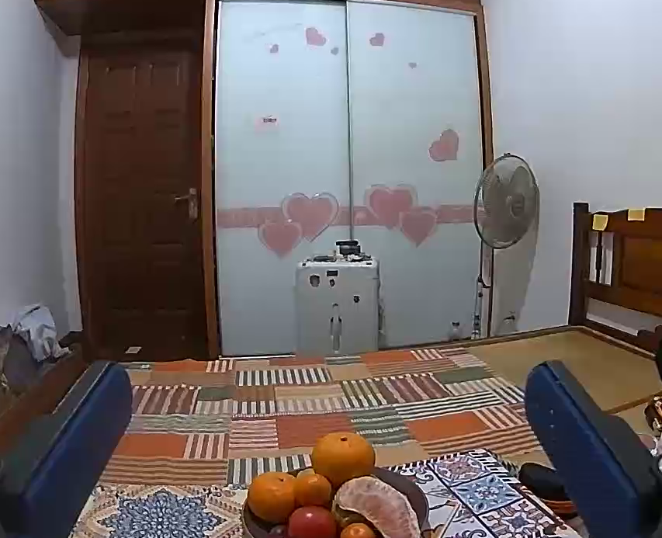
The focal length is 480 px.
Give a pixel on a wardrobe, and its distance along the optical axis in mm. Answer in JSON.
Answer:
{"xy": [352, 178], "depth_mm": 2432}

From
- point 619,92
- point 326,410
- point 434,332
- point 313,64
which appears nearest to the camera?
point 326,410

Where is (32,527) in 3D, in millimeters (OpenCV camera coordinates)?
(-53, 48, 65)

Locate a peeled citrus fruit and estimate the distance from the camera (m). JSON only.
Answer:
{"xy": [383, 515], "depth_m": 0.410}

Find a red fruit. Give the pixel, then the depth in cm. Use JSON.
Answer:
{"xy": [313, 527], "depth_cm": 40.6}

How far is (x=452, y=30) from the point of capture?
242.7cm

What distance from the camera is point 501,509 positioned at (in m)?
0.469

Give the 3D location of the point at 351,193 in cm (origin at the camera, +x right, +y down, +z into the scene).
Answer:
(10.8, -38.8, 244.1)

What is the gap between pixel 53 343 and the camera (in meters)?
1.887

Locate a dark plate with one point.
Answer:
(418, 492)

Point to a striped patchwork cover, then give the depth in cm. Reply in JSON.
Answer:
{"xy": [329, 403], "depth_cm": 124.9}

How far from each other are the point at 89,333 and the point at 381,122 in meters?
2.249

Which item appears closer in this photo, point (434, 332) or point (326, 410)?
point (326, 410)

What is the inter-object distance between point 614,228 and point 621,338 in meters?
0.423

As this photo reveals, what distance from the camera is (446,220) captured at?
253.9 centimetres

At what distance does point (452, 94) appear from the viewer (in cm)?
247.0

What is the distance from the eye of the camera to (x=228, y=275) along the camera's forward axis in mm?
2386

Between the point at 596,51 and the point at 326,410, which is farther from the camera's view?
the point at 596,51

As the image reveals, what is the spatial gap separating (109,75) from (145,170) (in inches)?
27.40

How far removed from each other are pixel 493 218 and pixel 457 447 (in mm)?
1286

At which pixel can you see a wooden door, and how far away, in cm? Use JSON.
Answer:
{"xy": [143, 193], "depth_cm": 280.4}

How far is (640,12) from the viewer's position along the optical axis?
4.189ft

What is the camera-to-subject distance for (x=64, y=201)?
106.17 inches
